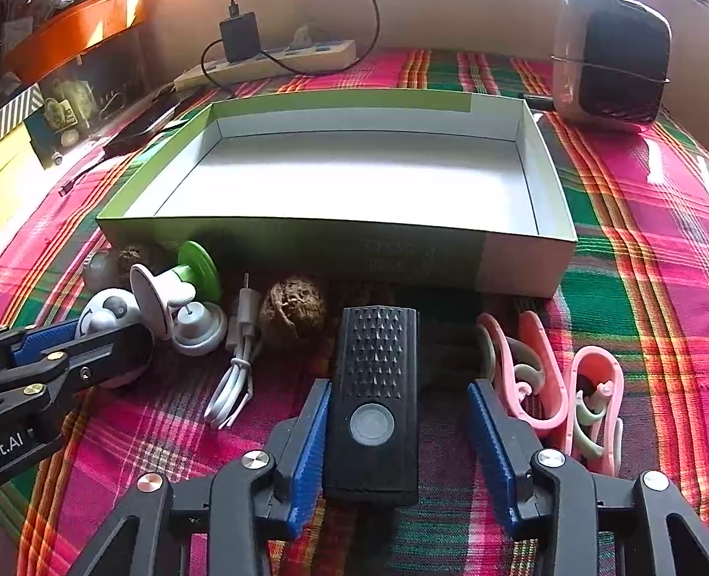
At what distance from the camera does pixel (645, 437) appear, in mm? Approximately 97 mm
depth from camera for pixel (523, 172)
Use mm. Approximately 204 mm
Calculate the distance from pixel (140, 60) to pixel (150, 121). Use mm. Approximately 298 mm
